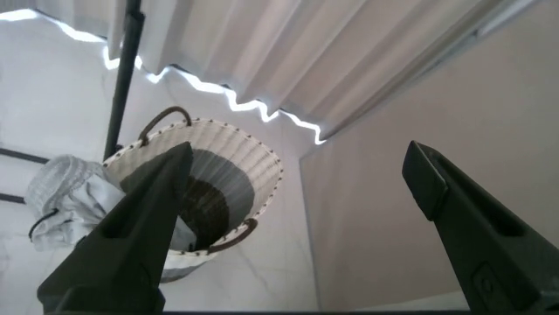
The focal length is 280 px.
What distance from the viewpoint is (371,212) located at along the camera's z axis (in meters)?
1.089

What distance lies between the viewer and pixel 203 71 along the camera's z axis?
1.374 meters

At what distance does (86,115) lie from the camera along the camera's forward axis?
106.5cm

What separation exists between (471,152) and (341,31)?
2.202 ft

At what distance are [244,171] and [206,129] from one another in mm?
204

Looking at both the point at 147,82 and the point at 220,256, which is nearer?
the point at 220,256

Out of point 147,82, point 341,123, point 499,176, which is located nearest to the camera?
point 499,176

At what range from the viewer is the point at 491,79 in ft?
2.901

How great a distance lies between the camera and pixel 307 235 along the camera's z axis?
132.5 cm

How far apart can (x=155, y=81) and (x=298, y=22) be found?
0.701 metres

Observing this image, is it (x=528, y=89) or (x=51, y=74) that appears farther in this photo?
(x=51, y=74)

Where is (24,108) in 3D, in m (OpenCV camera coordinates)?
(-0.886, -0.174, 0.967)

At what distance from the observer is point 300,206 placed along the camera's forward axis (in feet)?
4.552

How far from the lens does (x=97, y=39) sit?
1236mm

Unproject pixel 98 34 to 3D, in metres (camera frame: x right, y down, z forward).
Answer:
(-0.795, -0.542, 1.224)

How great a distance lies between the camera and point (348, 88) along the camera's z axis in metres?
1.426

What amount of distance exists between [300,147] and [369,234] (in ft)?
2.226

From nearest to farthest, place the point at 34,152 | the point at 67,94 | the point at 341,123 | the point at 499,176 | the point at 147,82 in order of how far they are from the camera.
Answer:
the point at 499,176
the point at 34,152
the point at 67,94
the point at 147,82
the point at 341,123

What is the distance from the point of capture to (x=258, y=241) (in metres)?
1.183

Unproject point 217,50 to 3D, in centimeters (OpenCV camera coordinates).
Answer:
(-27.8, -48.5, 126.8)

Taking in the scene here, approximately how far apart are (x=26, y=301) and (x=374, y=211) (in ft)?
3.634

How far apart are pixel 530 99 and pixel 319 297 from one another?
39.29 inches

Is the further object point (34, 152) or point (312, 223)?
point (312, 223)
